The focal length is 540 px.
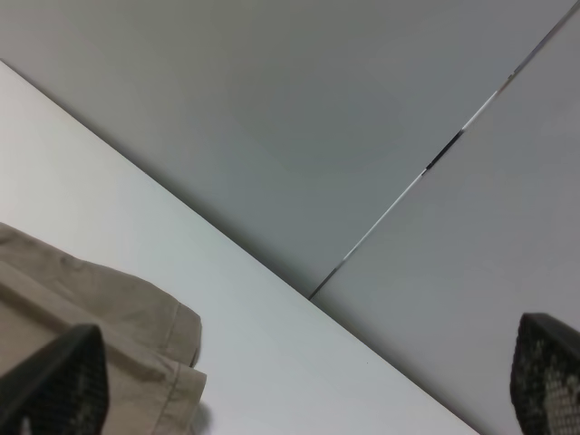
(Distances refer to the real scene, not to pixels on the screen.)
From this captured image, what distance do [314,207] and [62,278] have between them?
214mm

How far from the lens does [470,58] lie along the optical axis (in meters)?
0.365

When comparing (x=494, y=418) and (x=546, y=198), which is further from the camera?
(x=494, y=418)

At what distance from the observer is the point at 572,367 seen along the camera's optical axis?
98 mm

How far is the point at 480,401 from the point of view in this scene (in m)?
0.524

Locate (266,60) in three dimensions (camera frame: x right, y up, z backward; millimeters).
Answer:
(-16, 125, -425)

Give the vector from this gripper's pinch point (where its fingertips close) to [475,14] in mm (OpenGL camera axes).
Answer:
(114, 161, -230)

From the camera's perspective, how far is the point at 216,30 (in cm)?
42.9

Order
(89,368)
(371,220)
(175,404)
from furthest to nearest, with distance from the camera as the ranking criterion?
(371,220)
(175,404)
(89,368)

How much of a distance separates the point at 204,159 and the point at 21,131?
164 millimetres

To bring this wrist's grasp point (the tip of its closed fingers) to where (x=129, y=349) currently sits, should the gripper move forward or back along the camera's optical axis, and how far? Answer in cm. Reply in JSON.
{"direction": "forward", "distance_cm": 27.3}

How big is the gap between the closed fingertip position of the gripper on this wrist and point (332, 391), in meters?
0.380

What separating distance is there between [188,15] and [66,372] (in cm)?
38.4

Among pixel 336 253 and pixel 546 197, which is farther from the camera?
pixel 336 253

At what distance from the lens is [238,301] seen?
1.612 feet

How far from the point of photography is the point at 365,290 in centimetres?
51.1

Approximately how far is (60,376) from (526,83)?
0.349 m

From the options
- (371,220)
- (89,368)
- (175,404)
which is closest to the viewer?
(89,368)

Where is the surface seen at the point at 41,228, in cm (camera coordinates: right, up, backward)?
(-19.9, -0.6, -44.6)

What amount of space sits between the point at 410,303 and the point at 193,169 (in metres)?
0.237

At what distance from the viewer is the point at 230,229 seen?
21.28 inches

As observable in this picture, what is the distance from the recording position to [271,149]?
0.468m

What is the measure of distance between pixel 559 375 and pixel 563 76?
303 millimetres

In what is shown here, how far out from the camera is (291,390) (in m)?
0.462

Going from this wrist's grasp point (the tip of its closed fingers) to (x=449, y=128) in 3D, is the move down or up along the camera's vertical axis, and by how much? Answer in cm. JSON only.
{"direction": "up", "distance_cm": 9.8}

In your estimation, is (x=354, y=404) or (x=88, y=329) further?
(x=354, y=404)

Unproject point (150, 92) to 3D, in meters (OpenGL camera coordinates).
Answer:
(-0.122, 0.114, -0.489)
